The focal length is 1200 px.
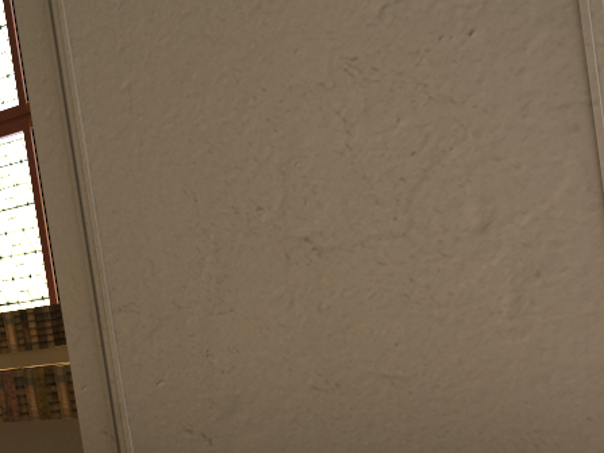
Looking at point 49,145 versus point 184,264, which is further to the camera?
point 49,145

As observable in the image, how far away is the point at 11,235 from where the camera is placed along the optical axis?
8.91 meters

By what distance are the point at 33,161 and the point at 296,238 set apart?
123 inches

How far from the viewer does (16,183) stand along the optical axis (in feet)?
29.0

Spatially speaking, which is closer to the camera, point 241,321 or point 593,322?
point 593,322

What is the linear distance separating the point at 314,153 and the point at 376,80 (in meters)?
0.49

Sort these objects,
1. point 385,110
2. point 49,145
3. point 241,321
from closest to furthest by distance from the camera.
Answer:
point 385,110 → point 241,321 → point 49,145

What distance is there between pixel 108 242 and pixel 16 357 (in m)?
2.46

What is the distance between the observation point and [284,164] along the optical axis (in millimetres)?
6206

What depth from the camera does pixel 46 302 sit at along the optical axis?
8.73 metres

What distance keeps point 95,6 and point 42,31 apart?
0.56 m

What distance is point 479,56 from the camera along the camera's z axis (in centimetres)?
556

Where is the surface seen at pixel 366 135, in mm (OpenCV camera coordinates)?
(305, -429, 5915)

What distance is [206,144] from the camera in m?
6.50

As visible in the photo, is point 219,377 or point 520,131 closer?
point 520,131

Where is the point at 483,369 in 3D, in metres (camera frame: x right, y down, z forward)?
(0.83, 0.66, 5.61)

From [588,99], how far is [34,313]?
4.11 meters

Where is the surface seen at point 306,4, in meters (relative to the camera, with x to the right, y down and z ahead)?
(0.01, -1.08, 6.08)

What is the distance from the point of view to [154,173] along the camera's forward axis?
6.72 m

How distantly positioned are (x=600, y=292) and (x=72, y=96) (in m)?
3.32

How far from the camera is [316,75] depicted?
6064mm

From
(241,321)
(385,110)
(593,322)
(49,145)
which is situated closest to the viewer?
(593,322)

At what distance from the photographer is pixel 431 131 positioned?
5.72 metres
